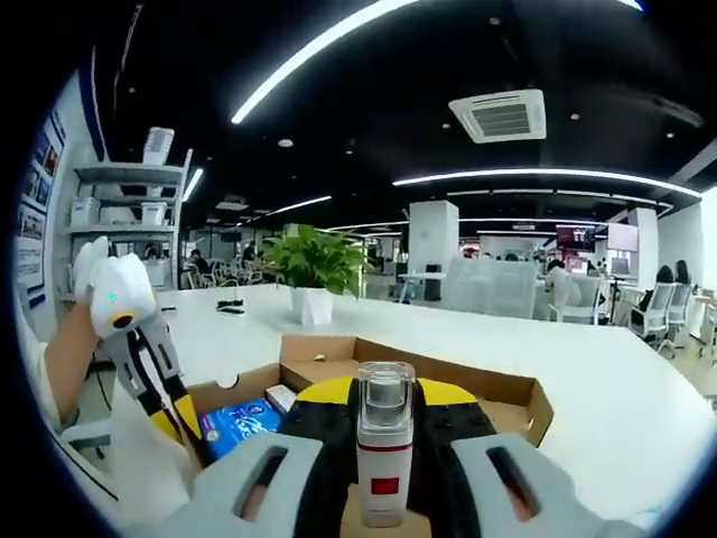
Checking: how far is the tissue pack located at (238, 420) from the box located at (493, 392)? Answer in a sentence.
I'd say 31 centimetres.

Looking at this photo, is the potted plant located at (308, 263) or the small white bottle located at (383, 476) farther from where the picture was taken? Answer in a sentence.
I think the potted plant.

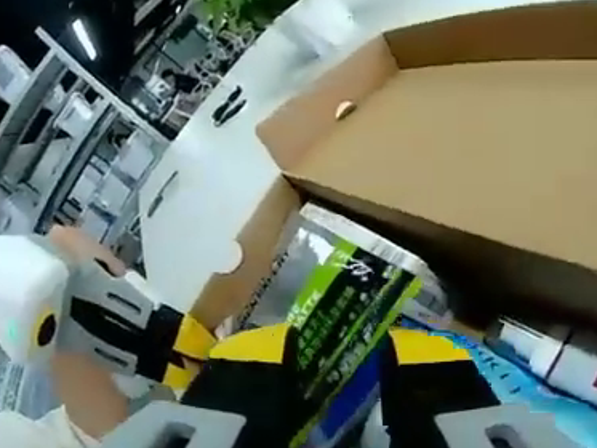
Checking: how far is the point at (236, 304) from the point at (402, 21)? Answer in a sentence.
I'd say 50 centimetres.

Looking at this photo, is the point at (394, 156) or the point at (237, 378) farther from where the picture was taken? Answer in a sentence.
I think the point at (394, 156).

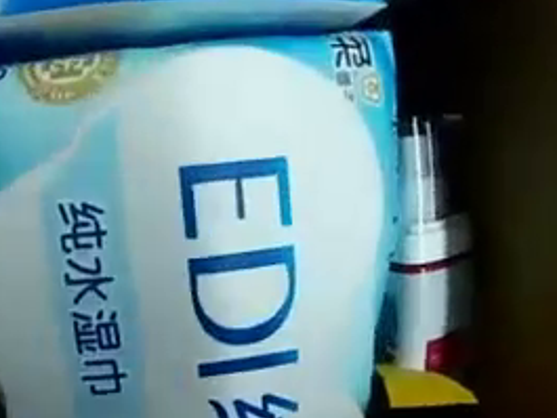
Checking: how far is the point at (461, 133) from the point at (154, 366)? Answer in a sentence.
I'd say 10 centimetres.

